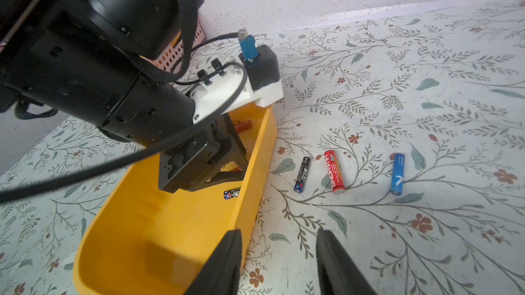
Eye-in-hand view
- Quick check: fingertips to the red battery seen at column 334, row 171, along the approach axis, how far (inches)?
- 4.6 inches
- If we only count the gripper's forward direction, how far is the blue battery seen at column 396, row 188 from the fingertips (inches)?
- 3.6 inches
- If the jaws kept going straight ahead, would they pass within 2 inches of the red battery seen at column 334, row 171?
- nope
- Looking at the image, is the blue battery seen at column 396, row 188 situated on the gripper's left or right?
- right
